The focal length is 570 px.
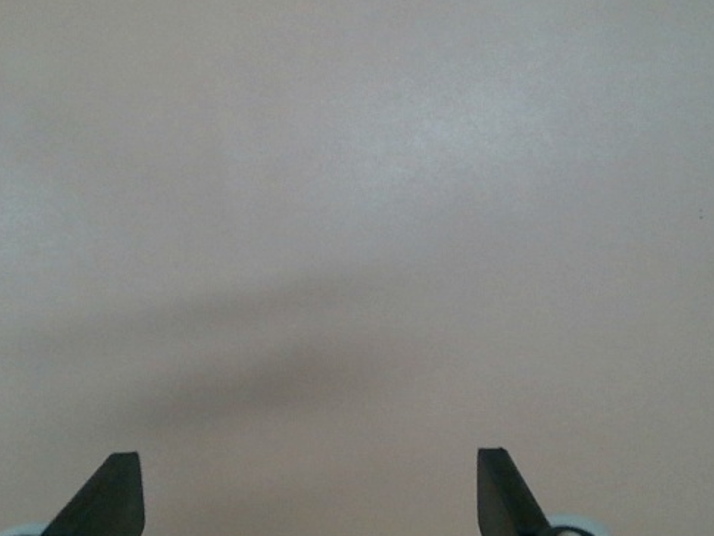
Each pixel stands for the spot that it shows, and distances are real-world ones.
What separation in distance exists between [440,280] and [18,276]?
0.45 metres

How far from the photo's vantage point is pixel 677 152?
22.63 inches

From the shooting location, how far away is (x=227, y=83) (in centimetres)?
57.4

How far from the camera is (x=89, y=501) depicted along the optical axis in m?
0.12

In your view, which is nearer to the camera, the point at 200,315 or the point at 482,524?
the point at 482,524

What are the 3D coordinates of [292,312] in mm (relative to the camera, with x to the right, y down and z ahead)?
(-69, 47, 603)

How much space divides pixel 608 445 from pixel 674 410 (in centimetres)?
7.8

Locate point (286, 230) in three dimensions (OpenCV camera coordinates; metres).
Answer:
(-0.074, -0.039, 0.592)

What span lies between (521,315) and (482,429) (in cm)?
12.9

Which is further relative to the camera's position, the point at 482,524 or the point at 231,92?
the point at 231,92

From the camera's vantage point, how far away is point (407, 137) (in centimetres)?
57.8

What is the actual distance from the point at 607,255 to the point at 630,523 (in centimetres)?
29.4

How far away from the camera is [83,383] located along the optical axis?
0.61 metres

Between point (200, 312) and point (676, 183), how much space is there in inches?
20.06

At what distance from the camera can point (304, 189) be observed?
586 mm

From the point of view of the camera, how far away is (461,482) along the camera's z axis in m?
0.62

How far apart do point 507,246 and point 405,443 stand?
0.24m

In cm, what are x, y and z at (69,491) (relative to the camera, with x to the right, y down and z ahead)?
(-31.8, 24.7, 62.8)

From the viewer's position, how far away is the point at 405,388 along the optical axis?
2.003 feet

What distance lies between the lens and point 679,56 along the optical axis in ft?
1.85
